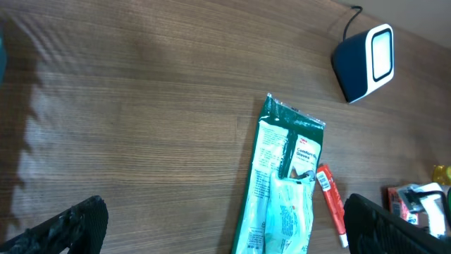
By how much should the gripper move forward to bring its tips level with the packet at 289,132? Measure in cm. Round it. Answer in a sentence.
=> Along the tool axis, the packet at 289,132 sits beyond the tool tip by 26 cm.
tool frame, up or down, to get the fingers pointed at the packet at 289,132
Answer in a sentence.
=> To aim directly at the packet at 289,132, the end effector must shift, in its own frame, down.
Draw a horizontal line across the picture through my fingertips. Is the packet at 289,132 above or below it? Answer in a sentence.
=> In the picture, the packet at 289,132 is above the fingertips.
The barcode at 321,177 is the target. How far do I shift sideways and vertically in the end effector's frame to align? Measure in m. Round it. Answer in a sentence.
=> The in-plane displacement from the gripper axis to the barcode at 321,177 amounts to 0.17 m to the right and 0.18 m down.
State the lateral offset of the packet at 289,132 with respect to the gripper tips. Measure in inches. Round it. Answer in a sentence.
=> The off-center distance of the packet at 289,132 from the gripper centerline is 4 in to the right.
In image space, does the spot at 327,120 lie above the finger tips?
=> Yes.
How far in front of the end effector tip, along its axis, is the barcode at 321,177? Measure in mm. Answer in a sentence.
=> The axial distance from the jaws to the barcode at 321,177 is 248 mm.
